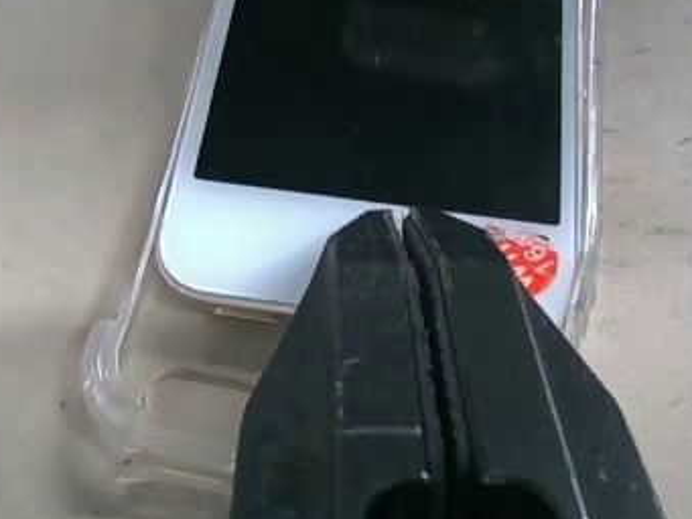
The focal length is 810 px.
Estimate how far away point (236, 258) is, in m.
0.11
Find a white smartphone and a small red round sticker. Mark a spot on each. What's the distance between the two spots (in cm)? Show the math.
White smartphone: at (392, 49), depth ≈ 12.1 cm
Small red round sticker: at (532, 254), depth ≈ 10.7 cm
Difference in the image plane ≈ 3.5 cm
Depth difference = 12.1 - 10.7 = 1.4 cm
Total distance = √(difference in the image plane² + depth difference²) = √(3.5² + 1.4²) = 3.8 cm
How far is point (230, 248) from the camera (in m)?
0.11
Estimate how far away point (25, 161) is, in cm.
12.0
